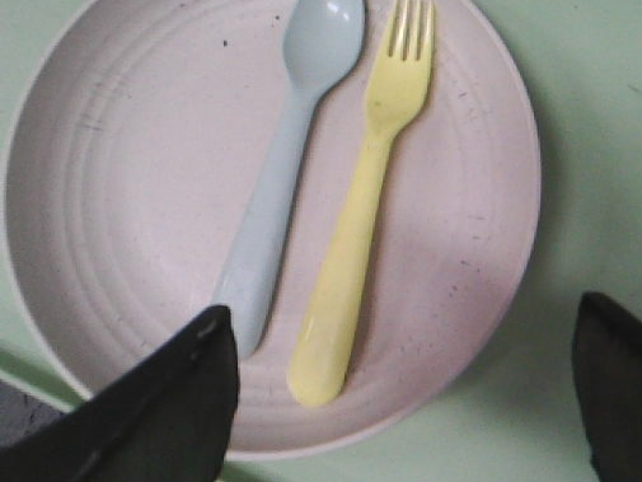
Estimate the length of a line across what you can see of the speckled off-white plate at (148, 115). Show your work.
Physical size ≈ 19.6 cm
Edge pixels: (33, 84), (516, 287)
Size in the image = √((516 − 33)² + (287 − 84)²) = 524 px
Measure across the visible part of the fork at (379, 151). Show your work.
Physical size ≈ 16.3 cm
Edge pixels: (306, 404), (423, 0)
Size in the image = √((423 − 306)² + (404 − 0)²) = 421 px
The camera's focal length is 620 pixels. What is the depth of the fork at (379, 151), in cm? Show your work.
Depth = focal length × physical size ÷ size in the image = 620 × 16.3 ÷ 421 = 24.0 cm
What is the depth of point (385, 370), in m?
0.23
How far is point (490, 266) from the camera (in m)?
0.23
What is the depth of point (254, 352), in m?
0.24
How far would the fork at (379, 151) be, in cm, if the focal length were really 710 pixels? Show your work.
Depth = focal length × physical size ÷ size in the image = 710 × 16.3 ÷ 421 = 27.5 cm
